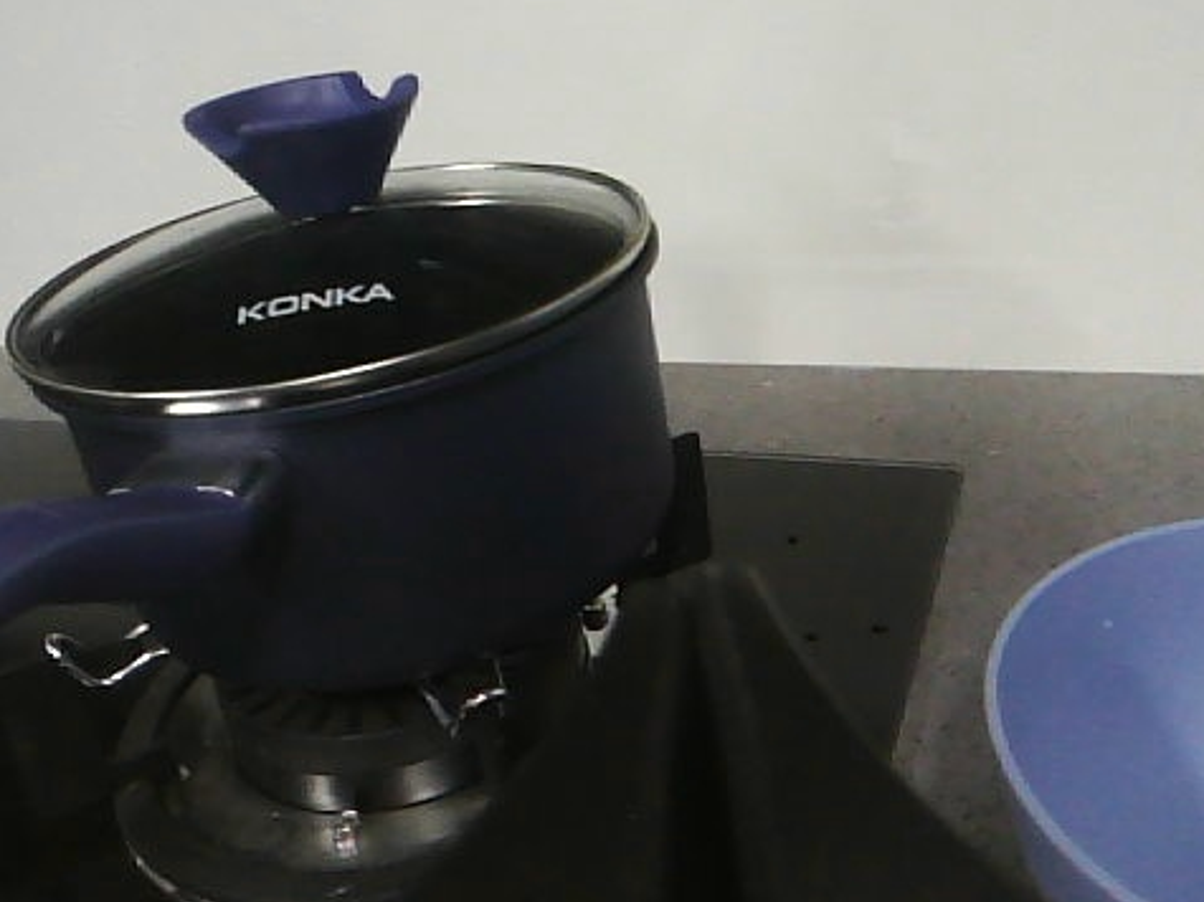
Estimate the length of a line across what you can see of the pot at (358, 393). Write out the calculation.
Actual size: about 15.8 cm
Opposite edges: (254, 90), (278, 685)
Size in the image = sqrt((278 - 254)^2 + (685 - 90)^2) = 595 px
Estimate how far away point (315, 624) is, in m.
0.285
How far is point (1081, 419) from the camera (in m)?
0.520
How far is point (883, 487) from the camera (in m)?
0.482
